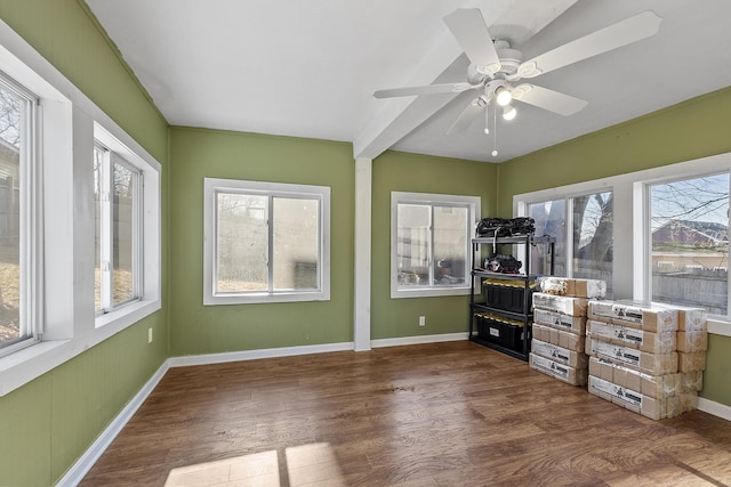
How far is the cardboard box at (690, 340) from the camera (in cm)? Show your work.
Edges: (676, 341), (707, 341)
Real span: about 24.7 cm
Span in pixels = 707 - 676 = 31 px
Focal length: about 330 px
Depth = focal length * real span / span in pixels = 330 * 24.7 / 31 = 262.9 cm
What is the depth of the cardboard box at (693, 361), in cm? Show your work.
Edges: (678, 361), (706, 361)
Real span: about 22.6 cm
Span in pixels = 706 - 678 = 28 px
Depth = focal length * real span / span in pixels = 330 * 22.6 / 28 = 266.4 cm
